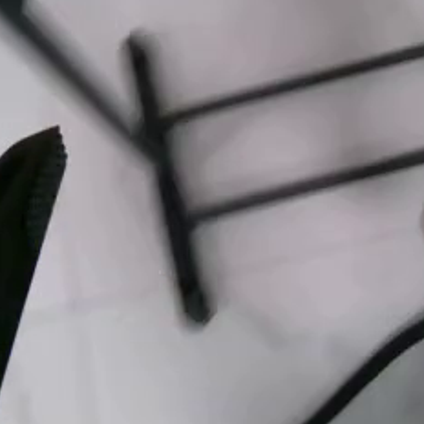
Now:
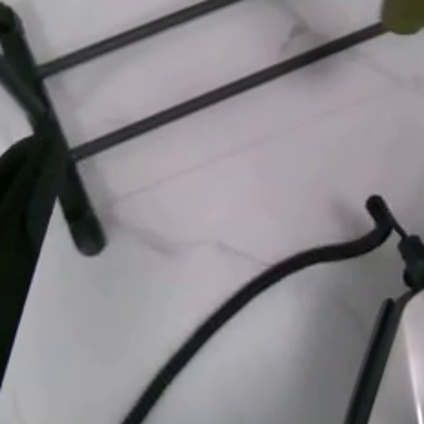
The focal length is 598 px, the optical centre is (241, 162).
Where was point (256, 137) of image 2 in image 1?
[391, 228]
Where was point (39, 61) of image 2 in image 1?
[171, 101]
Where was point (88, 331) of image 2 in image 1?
[186, 410]
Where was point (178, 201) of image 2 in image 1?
[296, 286]
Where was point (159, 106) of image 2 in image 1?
[290, 176]
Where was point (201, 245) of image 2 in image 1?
[315, 340]
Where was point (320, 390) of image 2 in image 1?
out of view
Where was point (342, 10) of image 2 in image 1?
out of view
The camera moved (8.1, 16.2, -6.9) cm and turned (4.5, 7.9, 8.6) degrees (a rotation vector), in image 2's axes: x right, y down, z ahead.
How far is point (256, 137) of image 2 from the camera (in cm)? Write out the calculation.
In image 1: (391, 228)
Lens distortion: small
Without the rotation = (391, 228) rotated by (-4.5, -7.9, -8.6) degrees = (319, 257)
Disparity in y = 257 - 137 = 120 px
Pixels from centre = 257 - 162 = 95 px
Depth = (focal length · move down - pixels from centre · move ahead) / disparity = (598 · 16.2 - 95 · (-6.9)) / 120 = (9687.6 - (-655.5)) / 120 = 10343.1 / 120 = 86.2 cm
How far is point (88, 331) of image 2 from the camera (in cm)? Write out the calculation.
In image 1: (186, 410)
Lens distortion: small
Without the rotation = (186, 410) rotated by (-4.5, -7.9, -8.6) degrees = (142, 484)
Disparity in y = 484 - 331 = 153 px
Pixels from centre = 484 - 162 = 322 px
Depth = (focal length · move down - pixels from centre · move ahead) / disparity = (598 · 16.2 - 322 · (-6.9)) / 153 = (9687.6 - (-2221.8)) / 153 = 11909.4 / 153 = 77.8 cm
